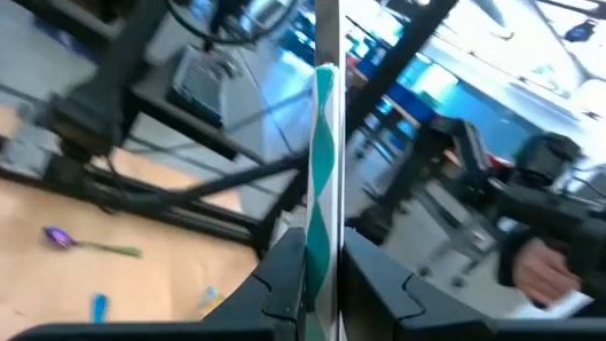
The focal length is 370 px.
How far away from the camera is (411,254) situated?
375.7 cm

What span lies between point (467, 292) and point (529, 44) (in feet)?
10.04

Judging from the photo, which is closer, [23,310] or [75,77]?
[23,310]

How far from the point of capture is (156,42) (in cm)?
92.1

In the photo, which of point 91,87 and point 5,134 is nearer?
point 91,87

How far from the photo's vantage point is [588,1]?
2636 millimetres

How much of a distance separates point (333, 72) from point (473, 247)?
391.4 cm

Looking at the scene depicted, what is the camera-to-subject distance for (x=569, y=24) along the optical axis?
432.5 cm

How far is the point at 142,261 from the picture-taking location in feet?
1.75

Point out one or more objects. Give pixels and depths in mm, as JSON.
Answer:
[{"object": "thin vertical strip", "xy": [321, 183], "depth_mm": 90}]

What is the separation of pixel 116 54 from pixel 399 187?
598 millimetres

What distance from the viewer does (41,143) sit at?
1.816 ft

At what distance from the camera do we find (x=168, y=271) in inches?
21.68

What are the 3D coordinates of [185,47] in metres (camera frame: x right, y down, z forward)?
(-0.368, -0.383, 1.136)

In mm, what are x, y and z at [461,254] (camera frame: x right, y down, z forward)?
(1548, 829, 3718)

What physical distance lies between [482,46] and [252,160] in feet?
15.65

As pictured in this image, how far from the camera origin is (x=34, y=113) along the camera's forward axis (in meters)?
0.60
